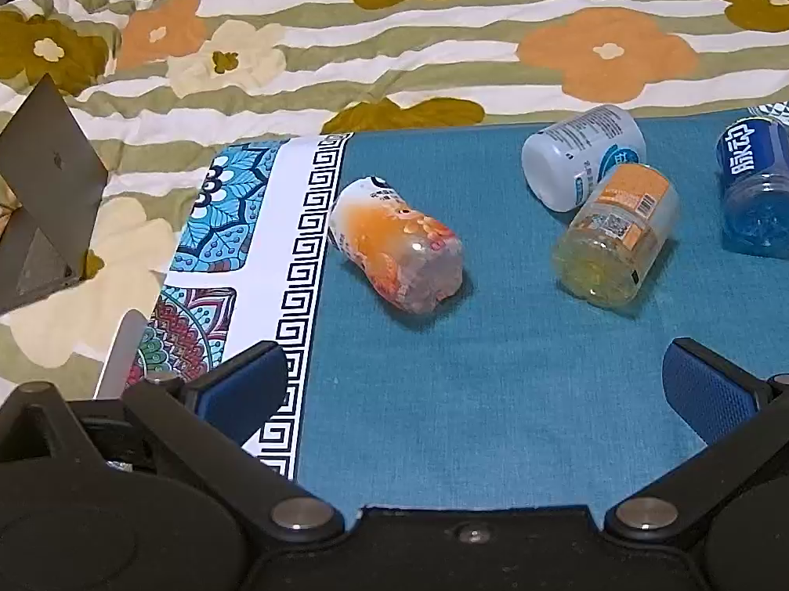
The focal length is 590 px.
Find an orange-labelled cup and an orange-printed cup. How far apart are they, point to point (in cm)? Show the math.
Orange-labelled cup: at (617, 241), depth ~ 33.8 cm
Orange-printed cup: at (401, 245), depth ~ 34.9 cm
Difference across the image ~ 12.8 cm
Depth difference = 34.9 - 33.8 = 1.1 cm
Total distance = sqrt(difference across the image**2 + depth difference**2) = sqrt(12.8**2 + 1.1**2) = 12.8 cm
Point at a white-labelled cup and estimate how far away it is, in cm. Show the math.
Pixel: (581, 155)
Edges: (529, 190), (632, 116)
Span in the image = sqrt((632 - 529)**2 + (190 - 116)**2) = 127 px
True span ~ 9.3 cm
Distance from the camera = focal length * true span / span in the image = 590 * 9.3 / 127 = 43.2 cm
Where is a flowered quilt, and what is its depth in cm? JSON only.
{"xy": [503, 14], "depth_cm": 101.0}
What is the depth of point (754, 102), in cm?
78.8
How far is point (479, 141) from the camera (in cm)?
50.0
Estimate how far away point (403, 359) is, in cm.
35.7
